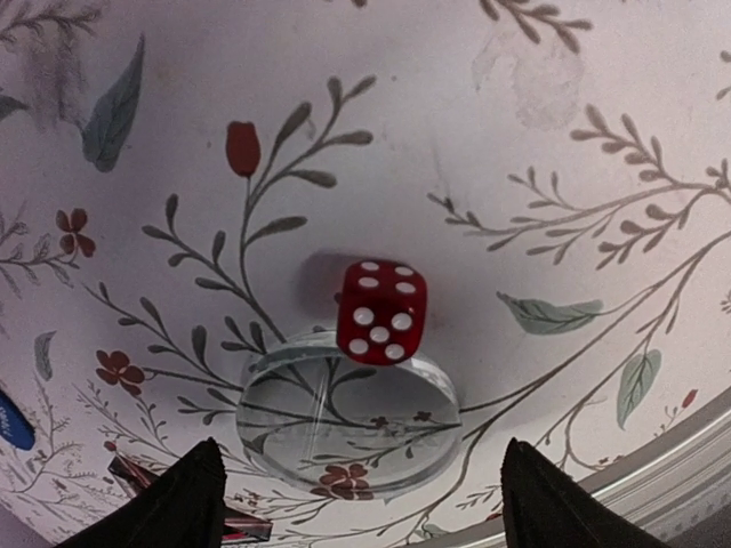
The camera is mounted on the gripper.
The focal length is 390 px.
The TCP reaches the red die after a tool-frame translation of 0 cm right, 5 cm up and 0 cm back.
